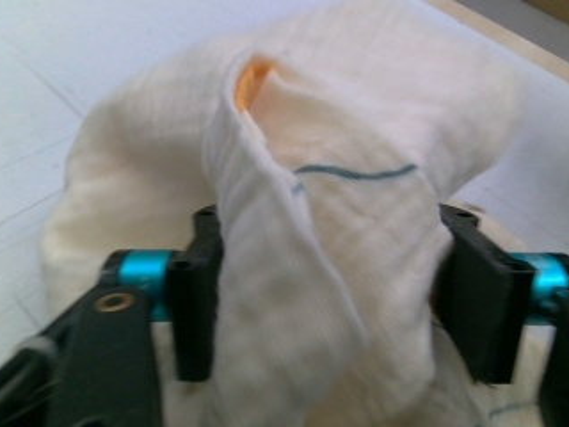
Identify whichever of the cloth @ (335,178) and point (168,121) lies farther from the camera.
Point (168,121) is the farther one.
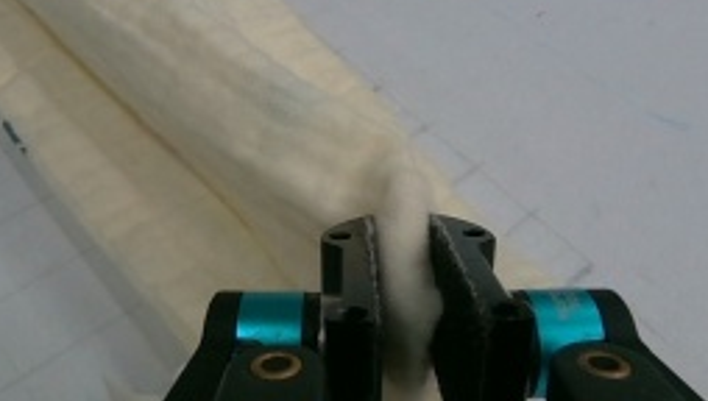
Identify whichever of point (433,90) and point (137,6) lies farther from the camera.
Point (433,90) is the farther one.
